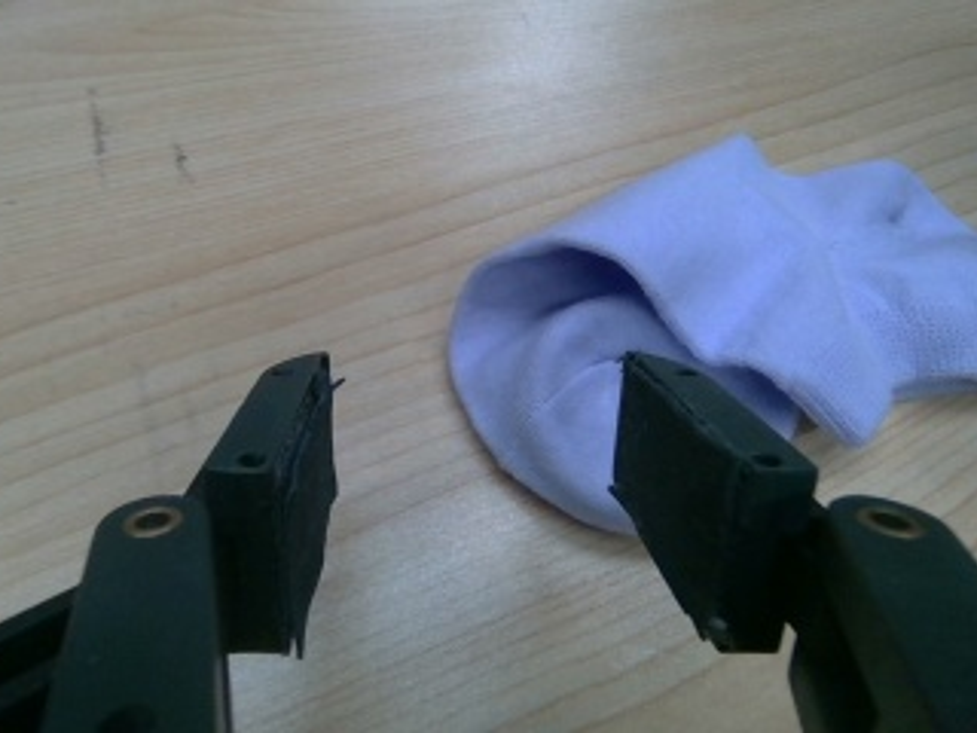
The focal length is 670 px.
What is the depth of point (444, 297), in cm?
16.2
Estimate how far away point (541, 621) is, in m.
0.125
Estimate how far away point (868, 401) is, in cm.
13.0
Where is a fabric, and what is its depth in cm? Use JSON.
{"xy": [807, 282], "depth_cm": 14.7}
